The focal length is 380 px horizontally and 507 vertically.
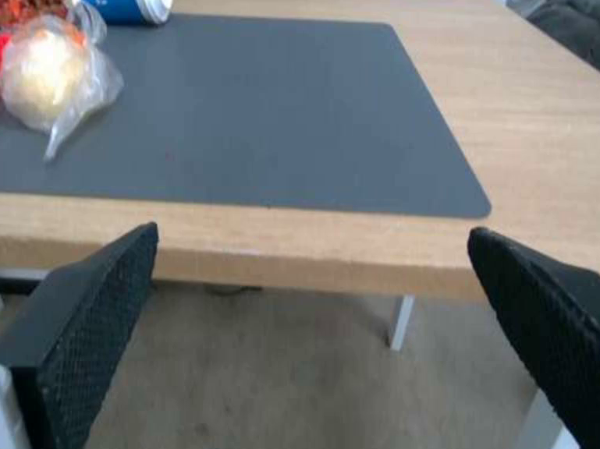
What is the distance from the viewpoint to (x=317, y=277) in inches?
8.76

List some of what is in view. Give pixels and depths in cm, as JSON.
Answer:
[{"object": "dark mat", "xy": [253, 109], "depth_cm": 34.7}]

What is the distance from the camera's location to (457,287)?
22.2cm

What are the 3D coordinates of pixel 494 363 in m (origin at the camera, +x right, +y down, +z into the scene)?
(0.557, 0.301, 1.120)

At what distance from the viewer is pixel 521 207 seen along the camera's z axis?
0.262m

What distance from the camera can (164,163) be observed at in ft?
0.926

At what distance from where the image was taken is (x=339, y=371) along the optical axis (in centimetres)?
106.3

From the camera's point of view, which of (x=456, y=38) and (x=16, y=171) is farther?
(x=456, y=38)

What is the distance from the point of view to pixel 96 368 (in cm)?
7.9

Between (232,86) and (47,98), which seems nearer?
(47,98)

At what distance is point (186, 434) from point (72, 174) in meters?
0.772

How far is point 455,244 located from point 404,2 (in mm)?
527

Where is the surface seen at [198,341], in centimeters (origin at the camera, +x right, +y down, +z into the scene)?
(-29.6, 25.7, 108.7)

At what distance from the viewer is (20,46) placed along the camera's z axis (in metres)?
0.297

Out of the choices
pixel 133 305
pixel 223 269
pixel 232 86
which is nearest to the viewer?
pixel 133 305

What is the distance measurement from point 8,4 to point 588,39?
1.929m

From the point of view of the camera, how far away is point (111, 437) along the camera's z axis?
88.7 cm

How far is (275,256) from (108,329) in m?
0.139
